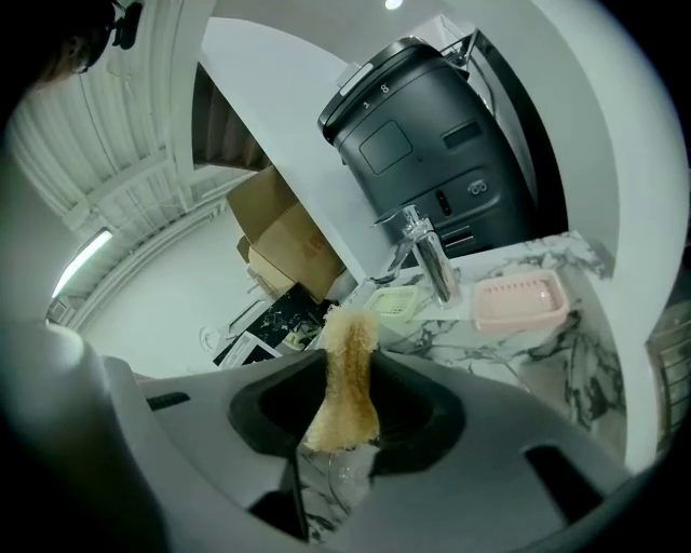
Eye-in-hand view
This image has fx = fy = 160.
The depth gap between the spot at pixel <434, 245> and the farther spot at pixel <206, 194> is 179.6 cm.
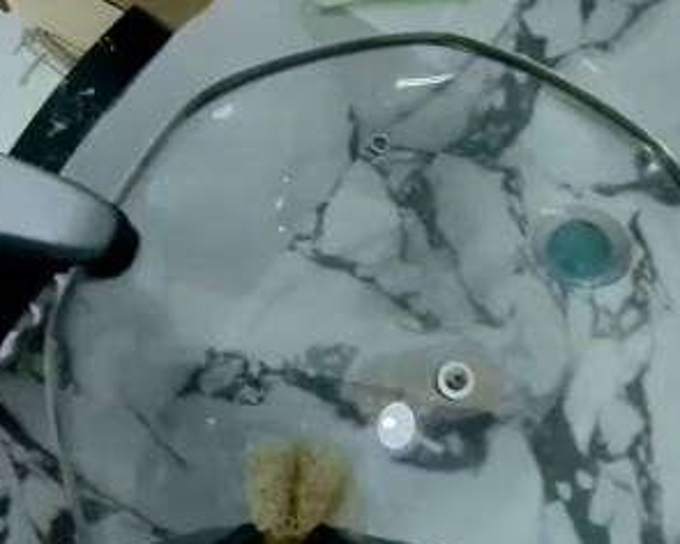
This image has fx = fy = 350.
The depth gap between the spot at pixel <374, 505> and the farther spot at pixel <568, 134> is 3.7 cm.
